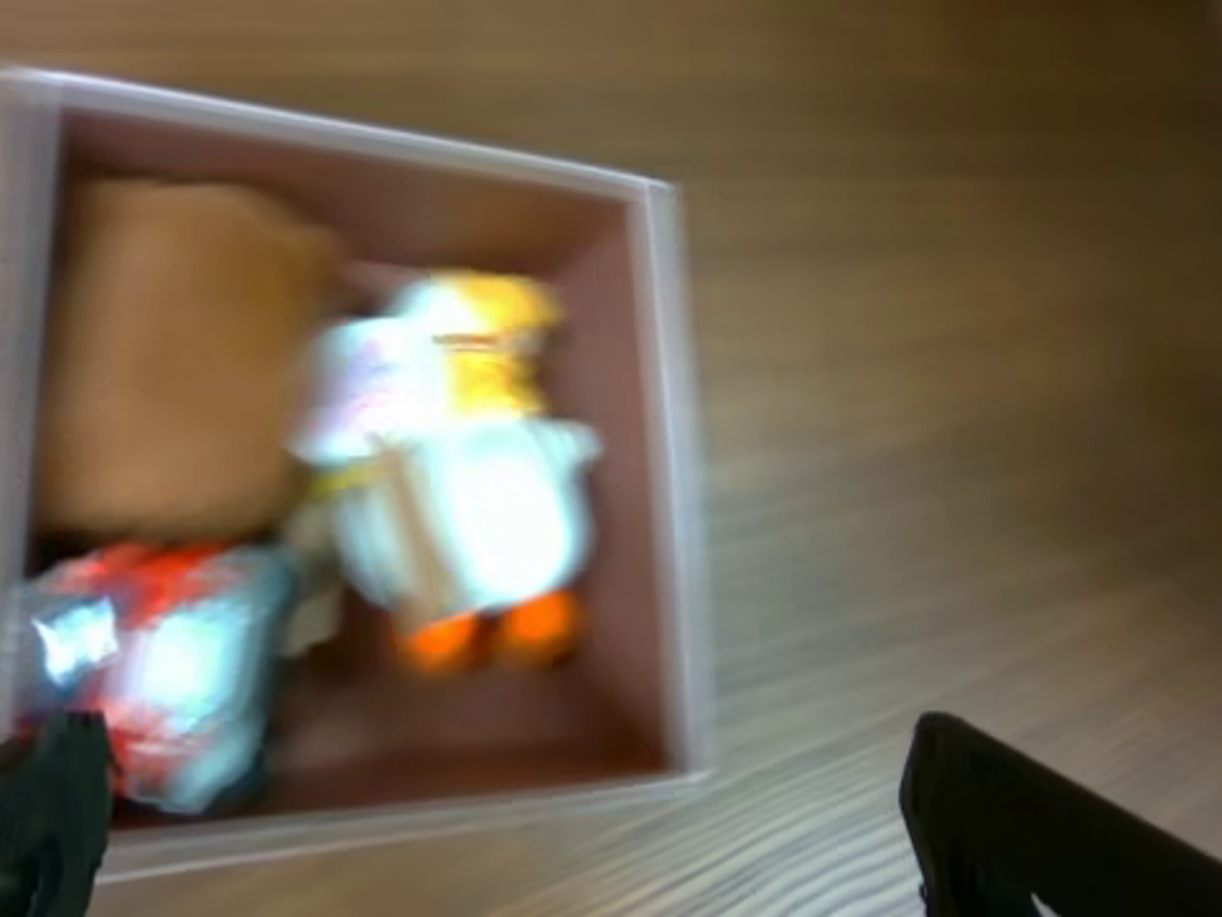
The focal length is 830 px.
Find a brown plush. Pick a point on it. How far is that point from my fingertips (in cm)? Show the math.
Where the fingertips would meet: at (505, 754), depth ≈ 9.5 cm
Brown plush: at (192, 306), depth ≈ 21.2 cm
Ahead = object depth - fingertip depth = 21.2 - 9.5 = 11.7 cm
Right of the fingertips ≈ -8.2 cm
Down from the fingertips ≈ -7.3 cm
Distance = √(ahead² + right² + down²) = √(11.7² + (-8.2)² + (-7.3)²) = 16.0 cm
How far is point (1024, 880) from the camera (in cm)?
7.5
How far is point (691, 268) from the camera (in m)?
0.381
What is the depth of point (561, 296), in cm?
32.6
